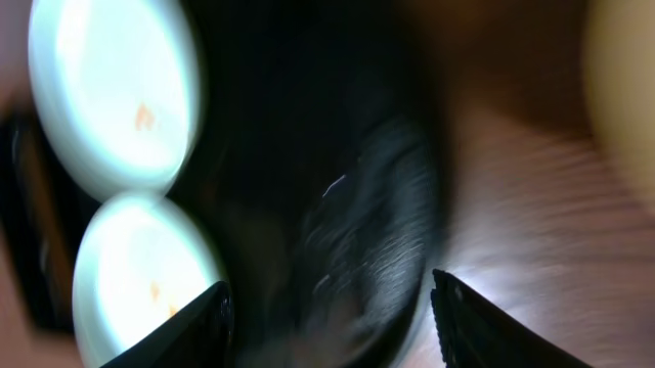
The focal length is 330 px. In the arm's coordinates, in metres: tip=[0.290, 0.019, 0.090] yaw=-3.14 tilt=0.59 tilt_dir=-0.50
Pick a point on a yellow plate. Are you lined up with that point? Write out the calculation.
Yellow plate: at (629, 92)
Going straight down, the gripper lands at: (418, 221)
Error right in the picture ≈ 0.080 m
Error up in the picture ≈ 0.065 m
Picture right, in the arm's axes = (cos(yaw), sin(yaw)) = (cos(-3.14), sin(-3.14)) = (-1.000, -0.002)
Picture up, in the arm's axes = (-sin(yaw), cos(yaw)) = (0.002, -1.000)
Move = error right × picture right + error up × picture up = 0.080 × (-1.000, -0.002) + 0.065 × (0.002, -1.000) = (-0.080, -0.065) m
New position = tip + move = (0.290, 0.019) + (-0.080, -0.065) = (0.210, -0.046) m
Length of the move = √((-0.080)² + (-0.065)²) = 0.103 m
Lined up (within 0.02 m)? 0.103 ≥ 0.02, so no
